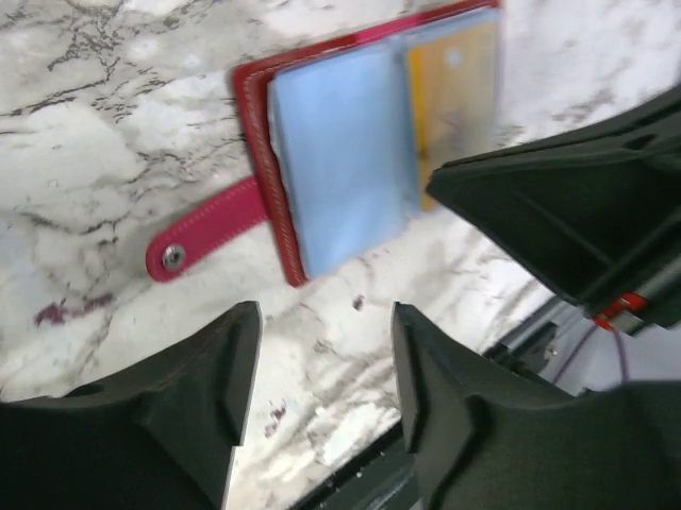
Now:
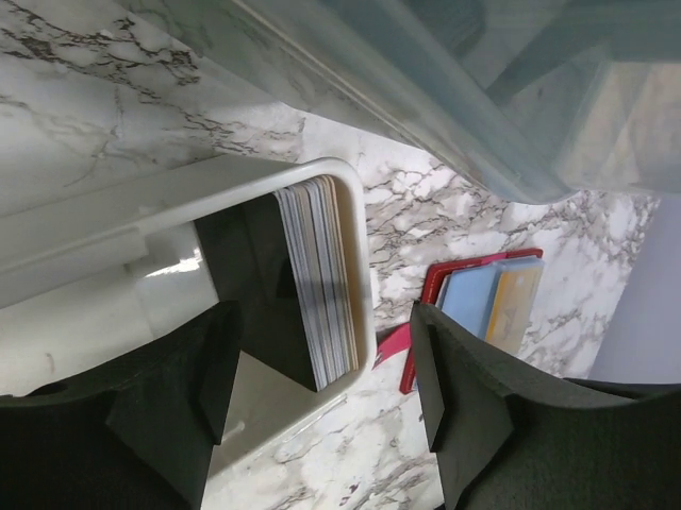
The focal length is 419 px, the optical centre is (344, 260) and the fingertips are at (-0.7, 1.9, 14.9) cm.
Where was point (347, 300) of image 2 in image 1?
out of view
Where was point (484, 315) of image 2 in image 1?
[398, 133]
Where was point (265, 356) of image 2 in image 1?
out of view
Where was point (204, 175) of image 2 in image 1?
out of view
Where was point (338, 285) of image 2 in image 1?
out of view
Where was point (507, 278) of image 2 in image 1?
[422, 58]
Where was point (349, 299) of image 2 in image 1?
out of view
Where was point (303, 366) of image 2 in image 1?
out of view
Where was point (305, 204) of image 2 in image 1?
out of view
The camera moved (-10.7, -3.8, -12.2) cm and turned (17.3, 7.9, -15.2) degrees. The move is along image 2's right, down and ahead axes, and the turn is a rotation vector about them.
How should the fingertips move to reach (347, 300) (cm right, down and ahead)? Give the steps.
Same point in image 1: out of view, so can't triangulate
Estimated depth: about 15.7 cm
Right of the camera = (x - centre x) * depth / focal length = (347 - 344) * 15.7 / 419 = 0.1 cm
Down from the camera = (y - centre y) * depth / focal length = (300 - 260) * 15.7 / 419 = 1.5 cm
Offset = (right, down, depth) - fingertips = (0.1, 1.5, 15.7) - (-0.7, 1.9, 14.9) = (0.8, -0.4, 0.8) cm
Would the fingertips close on that exact spot? maybe
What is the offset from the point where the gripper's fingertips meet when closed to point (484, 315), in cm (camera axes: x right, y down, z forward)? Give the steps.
Same point in image 1: (398, 133)
Lens distortion: small
Without the rotation = (398, 133) rotated by (-17.3, -7.9, 15.2) degrees = (353, 273)
Disparity in x = 353 - 484 = -131 px
Pixels from centre = 353 - 344 = 9 px
Depth = (focal length * move right - pixels from centre * move ahead) / disparity = (419 * (-10.7) - 9 * (-12.2)) / (-131) = (-4483.3 - (-109.8)) / (-131) = -4373.5 / (-131) = 33.4 cm
Right of the camera = (x - centre x) * depth / focal length = (484 - 344) * 33.4 / 419 = 11.2 cm
Down from the camera = (y - centre y) * depth / focal length = (315 - 260) * 33.4 / 419 = 4.4 cm
Offset = (right, down, depth) - fingertips = (11.2, 4.4, 33.4) - (-0.7, 1.9, 14.9) = (11.9, 2.5, 18.5) cm
Would the fingertips close on that exact spot? no
